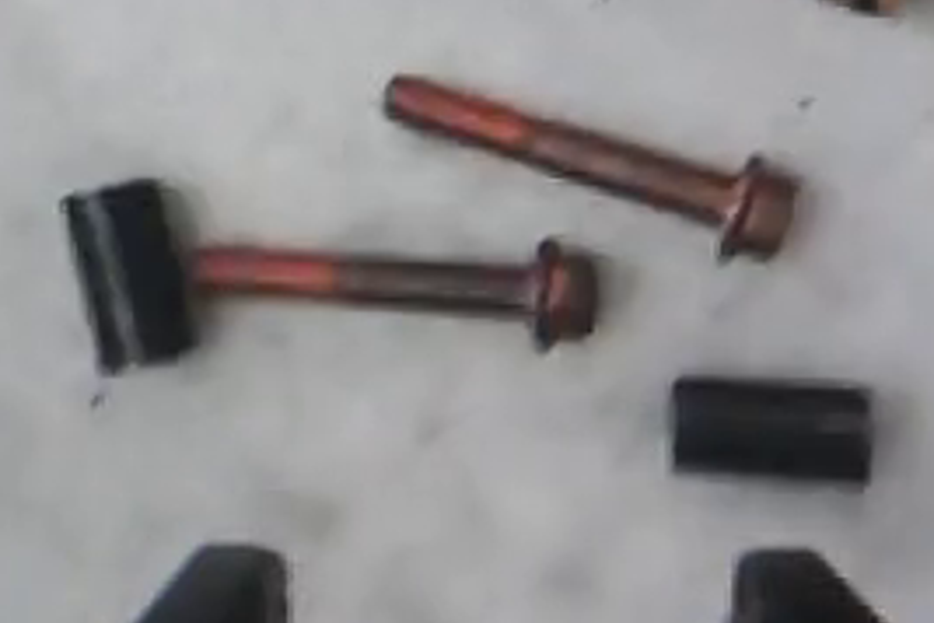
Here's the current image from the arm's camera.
The loose black sleeve is approximately 17 millimetres in width.
A ruler laid along the loose black sleeve would read about 33 millimetres.
The segment joining the loose black sleeve at (x=767, y=428) and the bare bolt at (x=585, y=159) has a length of 55 millimetres.
The depth of the loose black sleeve is 291 millimetres.
